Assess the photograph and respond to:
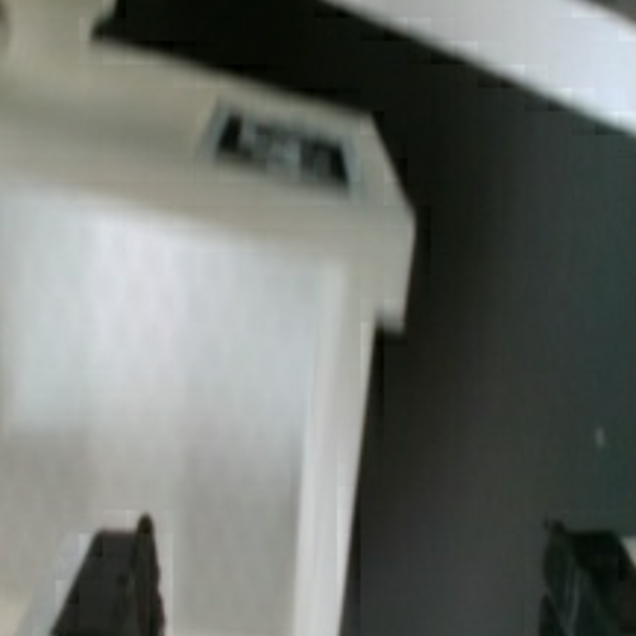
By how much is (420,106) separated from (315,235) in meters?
0.05

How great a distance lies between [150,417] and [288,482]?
0.04 metres

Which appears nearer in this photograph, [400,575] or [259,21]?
[259,21]

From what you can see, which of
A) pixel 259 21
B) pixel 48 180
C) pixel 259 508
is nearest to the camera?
pixel 48 180

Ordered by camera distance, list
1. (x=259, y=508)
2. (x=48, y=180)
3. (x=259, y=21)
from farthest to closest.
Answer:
1. (x=259, y=508)
2. (x=259, y=21)
3. (x=48, y=180)

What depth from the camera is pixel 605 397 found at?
0.12 metres

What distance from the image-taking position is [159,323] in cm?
10.7

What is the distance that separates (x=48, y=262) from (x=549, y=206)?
0.373ft

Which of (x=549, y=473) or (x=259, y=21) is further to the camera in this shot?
(x=549, y=473)

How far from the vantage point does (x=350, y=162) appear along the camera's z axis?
7.9 centimetres

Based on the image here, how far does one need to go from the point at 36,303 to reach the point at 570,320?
125 millimetres

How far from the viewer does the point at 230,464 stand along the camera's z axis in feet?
0.38

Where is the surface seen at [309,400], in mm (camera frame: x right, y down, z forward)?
(-2, 11, 112)

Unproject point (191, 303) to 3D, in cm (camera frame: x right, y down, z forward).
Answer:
(-2.9, -0.2, 10.6)

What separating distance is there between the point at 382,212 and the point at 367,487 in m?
0.07

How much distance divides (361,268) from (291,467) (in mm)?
59

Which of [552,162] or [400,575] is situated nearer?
[552,162]

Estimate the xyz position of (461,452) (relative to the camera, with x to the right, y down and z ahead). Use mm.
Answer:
(37, 20, 121)

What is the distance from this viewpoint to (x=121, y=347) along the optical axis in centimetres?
10.8

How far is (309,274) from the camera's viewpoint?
105 millimetres

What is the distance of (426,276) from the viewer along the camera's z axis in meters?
0.11

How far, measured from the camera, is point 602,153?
106 mm

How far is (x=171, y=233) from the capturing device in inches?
4.02
